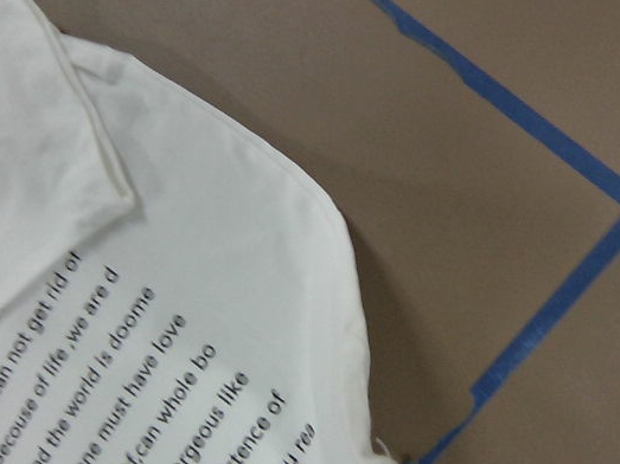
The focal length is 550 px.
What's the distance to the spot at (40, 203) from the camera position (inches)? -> 12.1 inches
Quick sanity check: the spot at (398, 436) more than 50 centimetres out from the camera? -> no
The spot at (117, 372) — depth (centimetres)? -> 28.9 centimetres
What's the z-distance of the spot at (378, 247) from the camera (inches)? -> 10.8 inches
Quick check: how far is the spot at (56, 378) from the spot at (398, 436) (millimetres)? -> 186 millimetres
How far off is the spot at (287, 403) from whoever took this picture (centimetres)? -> 26.3 centimetres
